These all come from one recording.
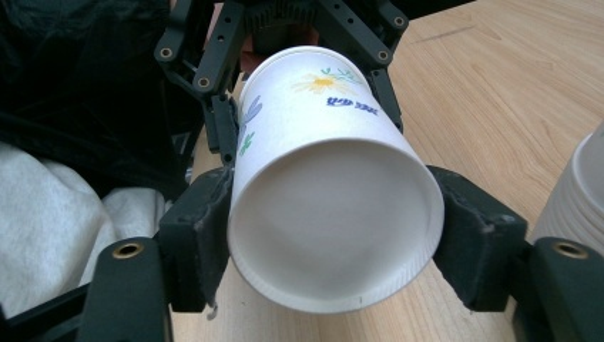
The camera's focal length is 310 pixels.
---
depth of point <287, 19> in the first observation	0.17 m
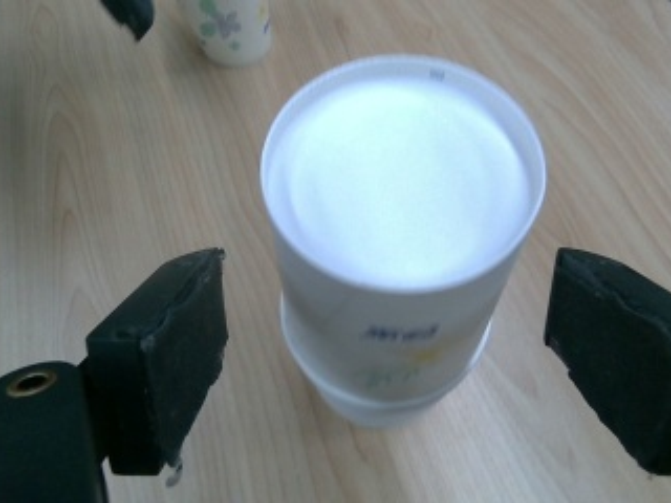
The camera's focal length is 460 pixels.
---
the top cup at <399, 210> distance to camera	0.09 m
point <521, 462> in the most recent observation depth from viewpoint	0.22 m
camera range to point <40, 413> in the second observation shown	0.06 m
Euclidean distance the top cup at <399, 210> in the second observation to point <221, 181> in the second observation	0.23 m
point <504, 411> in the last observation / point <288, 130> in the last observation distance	0.20 m
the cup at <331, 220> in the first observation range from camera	0.08 m
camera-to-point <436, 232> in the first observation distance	0.08 m
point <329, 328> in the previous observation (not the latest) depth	0.20 m
